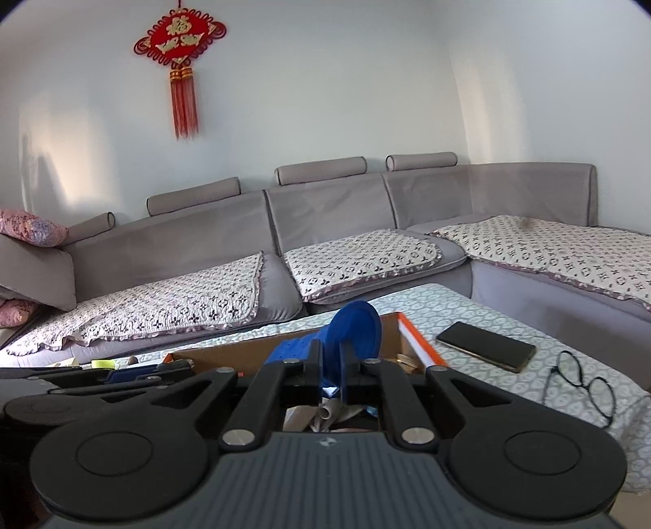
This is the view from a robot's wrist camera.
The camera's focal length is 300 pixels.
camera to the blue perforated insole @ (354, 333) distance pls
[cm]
About 12 centimetres from the camera.
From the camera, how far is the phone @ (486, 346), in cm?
Looks like 32 centimetres.
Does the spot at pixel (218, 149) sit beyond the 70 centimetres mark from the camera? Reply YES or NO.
YES
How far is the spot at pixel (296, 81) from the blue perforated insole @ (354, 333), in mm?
They're about 1515 millimetres apart.
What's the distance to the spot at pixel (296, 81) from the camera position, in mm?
1252 millimetres or so.
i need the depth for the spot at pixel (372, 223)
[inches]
The depth is 56 inches.
